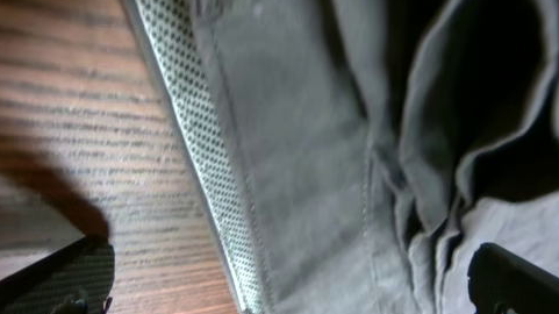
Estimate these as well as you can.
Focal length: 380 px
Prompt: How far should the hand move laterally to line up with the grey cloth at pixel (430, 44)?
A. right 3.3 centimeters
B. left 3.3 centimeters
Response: A

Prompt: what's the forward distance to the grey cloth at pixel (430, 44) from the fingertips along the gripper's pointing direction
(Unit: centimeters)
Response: 1.8 centimeters

